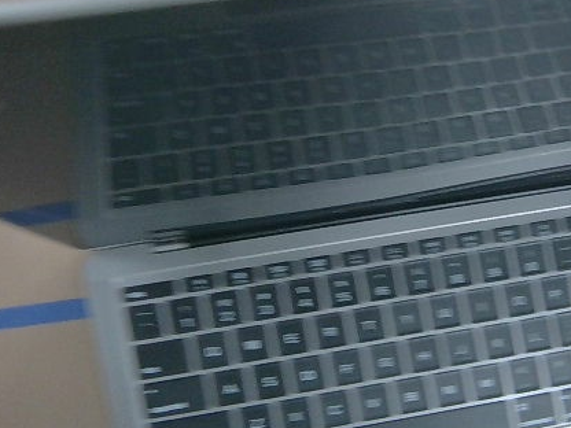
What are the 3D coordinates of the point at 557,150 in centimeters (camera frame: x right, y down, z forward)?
(10.4, -2.5, 23.6)

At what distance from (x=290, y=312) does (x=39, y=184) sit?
14.4 centimetres

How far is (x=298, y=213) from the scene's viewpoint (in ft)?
0.942

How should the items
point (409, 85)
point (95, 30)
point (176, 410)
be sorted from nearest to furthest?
point (95, 30), point (409, 85), point (176, 410)

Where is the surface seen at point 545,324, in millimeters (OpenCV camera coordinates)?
(129, 55, 306)

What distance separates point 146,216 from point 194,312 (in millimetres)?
67

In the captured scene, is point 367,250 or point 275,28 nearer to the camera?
point 275,28

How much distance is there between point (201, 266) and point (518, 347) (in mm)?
159

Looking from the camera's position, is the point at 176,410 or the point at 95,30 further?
the point at 176,410

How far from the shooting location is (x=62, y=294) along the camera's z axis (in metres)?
0.307

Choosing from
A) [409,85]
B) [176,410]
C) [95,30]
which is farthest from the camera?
[176,410]

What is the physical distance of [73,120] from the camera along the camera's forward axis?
14.6 centimetres

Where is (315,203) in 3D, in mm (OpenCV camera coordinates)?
(13, -4, 276)

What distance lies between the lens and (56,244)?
0.308m

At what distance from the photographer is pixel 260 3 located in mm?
105

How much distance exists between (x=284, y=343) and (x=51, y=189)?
143 millimetres

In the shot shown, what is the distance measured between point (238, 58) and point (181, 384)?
8.39 inches

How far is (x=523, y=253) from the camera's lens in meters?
0.305

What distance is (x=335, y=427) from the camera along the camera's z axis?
12.04 inches

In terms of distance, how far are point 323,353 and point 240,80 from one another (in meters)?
0.196

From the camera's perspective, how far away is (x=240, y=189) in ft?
0.766

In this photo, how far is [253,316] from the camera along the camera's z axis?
30.4 centimetres

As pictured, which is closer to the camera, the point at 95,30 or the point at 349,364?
the point at 95,30
